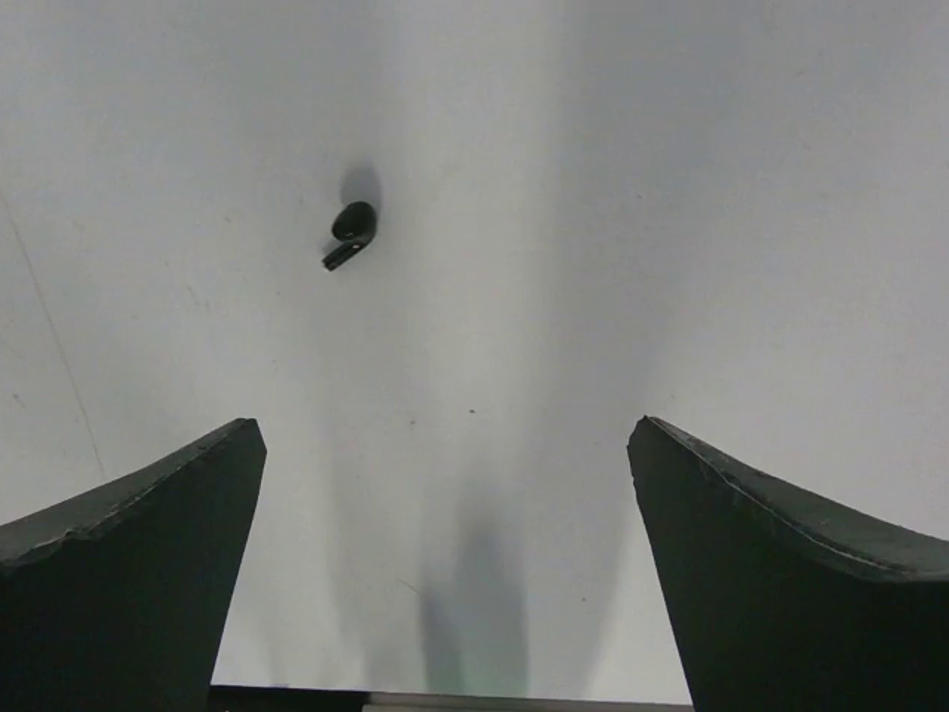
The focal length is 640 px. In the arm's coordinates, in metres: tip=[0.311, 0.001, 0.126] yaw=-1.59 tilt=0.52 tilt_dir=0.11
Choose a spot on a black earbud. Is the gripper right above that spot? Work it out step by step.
Black earbud: at (356, 221)
Spot straight below the gripper: (468, 296)
Offset right in the image ≈ -0.043 m
Offset up in the image ≈ 0.030 m
Image right, in the arm's axes = (cos(yaw), sin(yaw)) = (cos(-1.59), sin(-1.59)) = (-0.019, -1.000)
Image up, in the arm's axes = (-sin(yaw), cos(yaw)) = (1.000, -0.019)
Move = offset right × image right + offset up × image up = -0.043 × (-0.019, -1.000) + 0.030 × (1.000, -0.019) = (0.031, 0.042) m
Goal = tip + move = (0.311, 0.001) + (0.031, 0.042) = (0.342, 0.043) m
Length of the move = √(0.031² + 0.042²) = 0.052 m
Lined up (within 0.02 m)? 0.052 ≥ 0.02, so no
